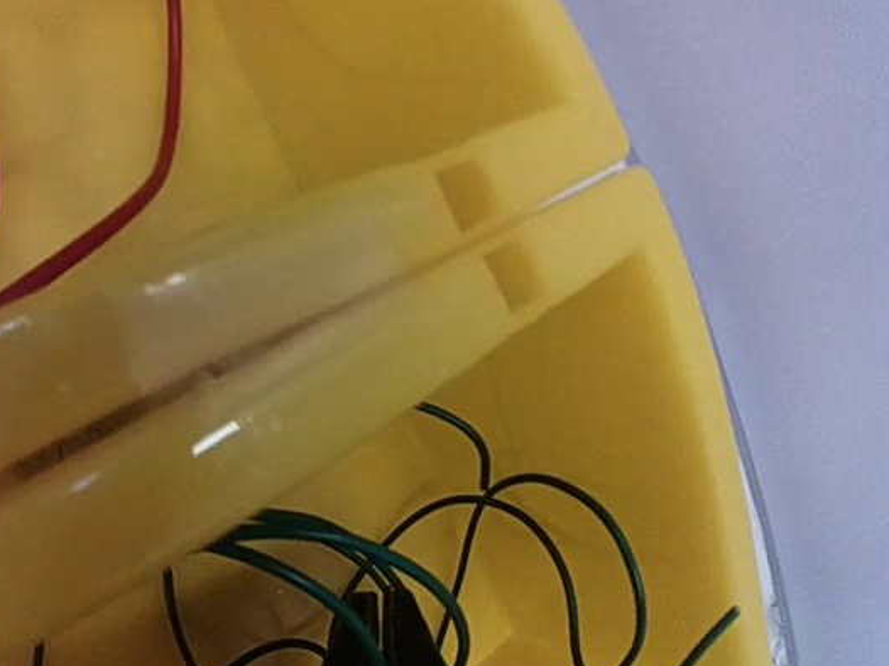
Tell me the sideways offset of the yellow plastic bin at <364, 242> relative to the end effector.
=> Left 2 millimeters
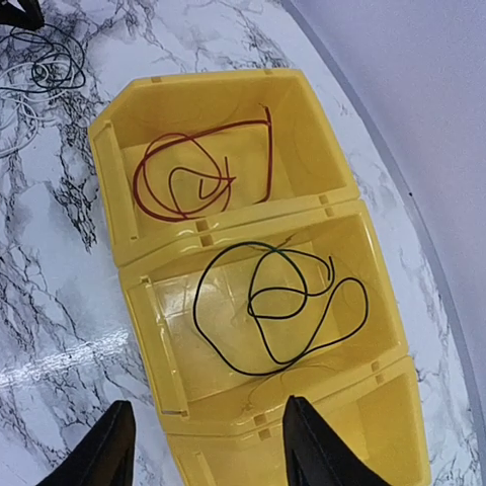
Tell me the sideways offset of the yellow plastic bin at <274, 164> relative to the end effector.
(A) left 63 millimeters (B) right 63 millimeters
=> B
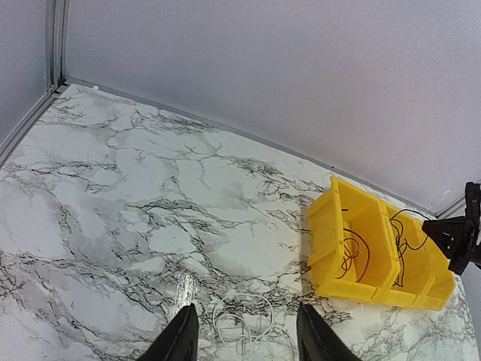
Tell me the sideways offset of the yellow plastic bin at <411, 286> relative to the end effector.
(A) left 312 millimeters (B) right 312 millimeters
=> B
